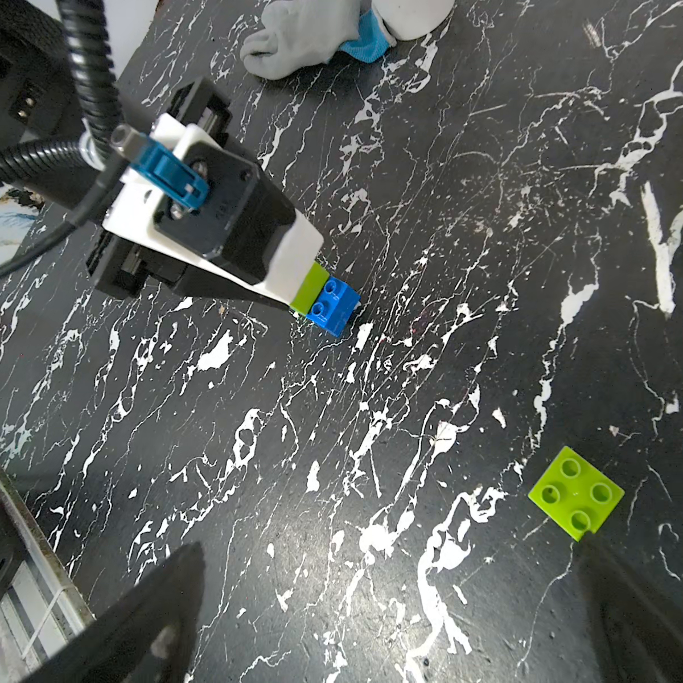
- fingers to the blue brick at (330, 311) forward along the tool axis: 18 centimetres
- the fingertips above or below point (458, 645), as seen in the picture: above
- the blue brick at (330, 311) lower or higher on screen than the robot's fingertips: higher
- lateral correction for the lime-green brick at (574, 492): right
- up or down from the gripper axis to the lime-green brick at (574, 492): down
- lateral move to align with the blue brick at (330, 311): left: 4 centimetres
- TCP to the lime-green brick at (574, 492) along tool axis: 8 centimetres
